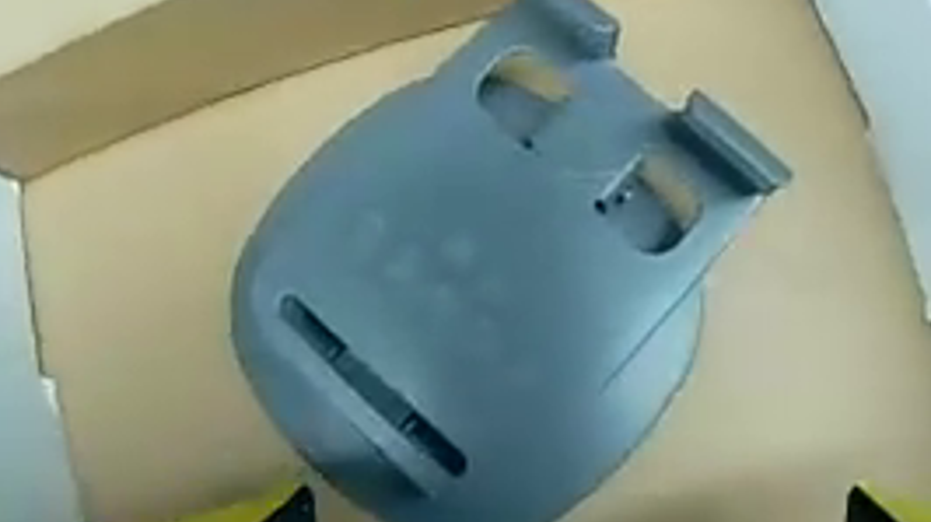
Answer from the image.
How wide is the grey metal phone stand, for grasping purposes (centimetres)?
8.8 cm.
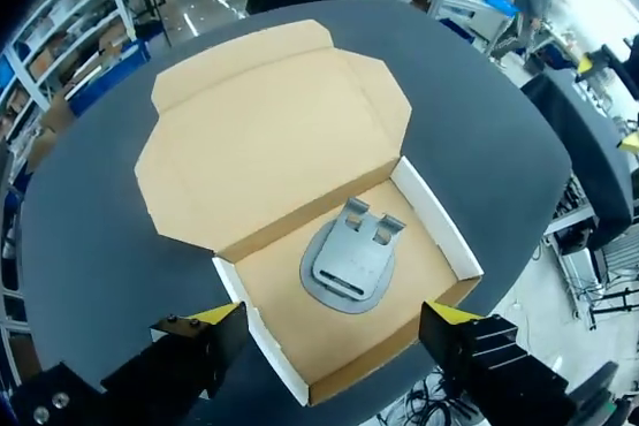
How wide is the phone stand, for grasping purposes (centimetres)?
8.7 cm.
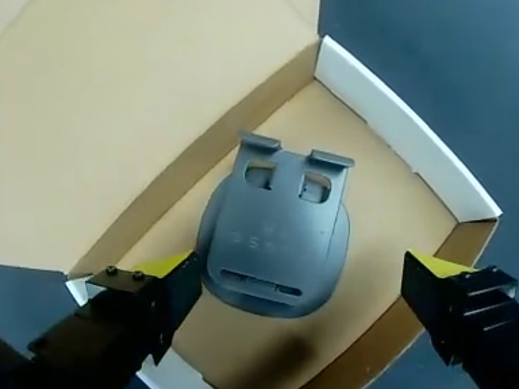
How wide is the stand, for grasping purposes (centimetres)?
8.7 cm.
